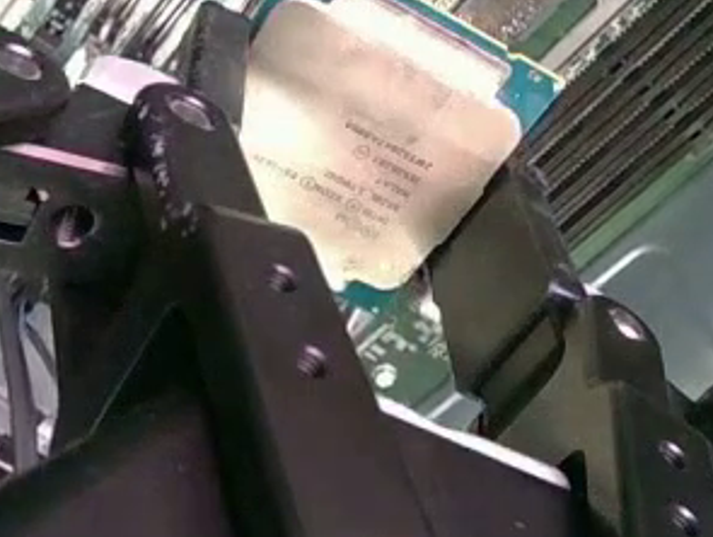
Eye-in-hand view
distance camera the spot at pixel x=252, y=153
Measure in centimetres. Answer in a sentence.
The estimated depth of the spot at pixel x=252, y=153 from the camera is 14.2 centimetres.
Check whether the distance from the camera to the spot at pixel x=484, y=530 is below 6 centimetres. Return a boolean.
False
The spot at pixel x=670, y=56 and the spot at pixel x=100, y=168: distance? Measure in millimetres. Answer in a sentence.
The Euclidean distance from the spot at pixel x=670, y=56 to the spot at pixel x=100, y=168 measures 180 millimetres.
